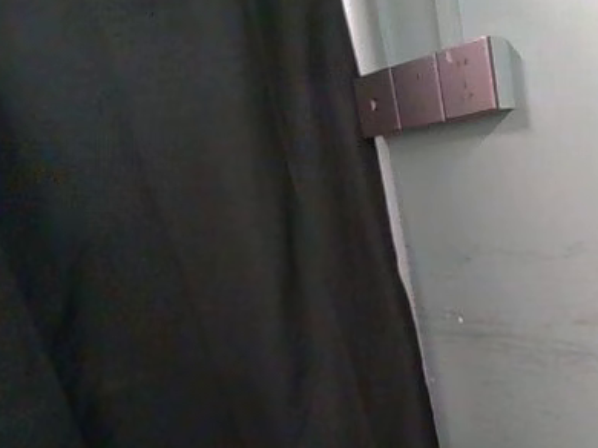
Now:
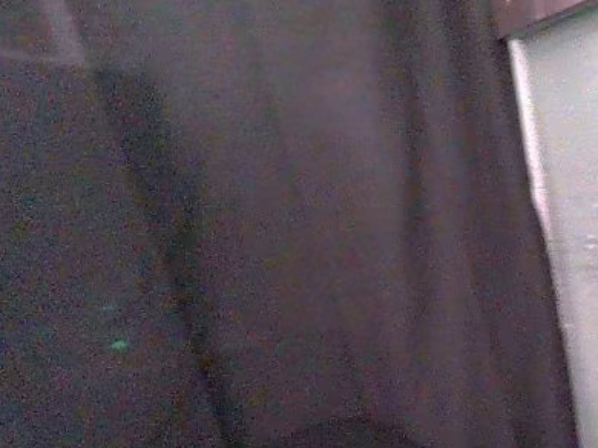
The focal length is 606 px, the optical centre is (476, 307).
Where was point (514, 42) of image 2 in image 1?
[379, 140]
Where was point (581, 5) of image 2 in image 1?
[432, 125]
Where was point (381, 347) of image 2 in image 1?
[263, 409]
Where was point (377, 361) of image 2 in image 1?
[260, 422]
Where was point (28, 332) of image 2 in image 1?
out of view
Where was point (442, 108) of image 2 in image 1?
[315, 198]
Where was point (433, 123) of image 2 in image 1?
[307, 211]
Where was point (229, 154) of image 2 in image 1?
[113, 247]
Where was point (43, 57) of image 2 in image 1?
out of view
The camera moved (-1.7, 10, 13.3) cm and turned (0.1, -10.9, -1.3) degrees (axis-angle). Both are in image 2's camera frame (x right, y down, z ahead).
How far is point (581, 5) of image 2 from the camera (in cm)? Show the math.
Match in image 1: (432, 125)
Lens distortion: small
With the camera's turn undone = (432, 125) rotated by (-0.1, 10.9, 1.3) degrees = (552, 126)
Shift in y = 126 - 5 = 121 px
Pixels from centre = 126 - 307 = -181 px
Depth = (focal length · move down - pixels from centre · move ahead) / shift = (606 · 10 - (-181) · 13.3) / 121 = (6060 - (-2407.3)) / 121 = 8467.3 / 121 = 70.0 cm
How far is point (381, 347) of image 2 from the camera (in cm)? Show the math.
Match in image 1: (263, 409)
Lens distortion: small
With the camera's turn undone = (263, 409) rotated by (-0.1, 10.9, 1.3) degrees = (384, 402)
Shift in y = 402 - 347 = 55 px
Pixels from centre = 402 - 307 = 95 px
Depth = (focal length · move down - pixels from centre · move ahead) / shift = (606 · 10 - 95 · 13.3) / 55 = (6060 - 1263.5) / 55 = 4796.5 / 55 = 87.2 cm
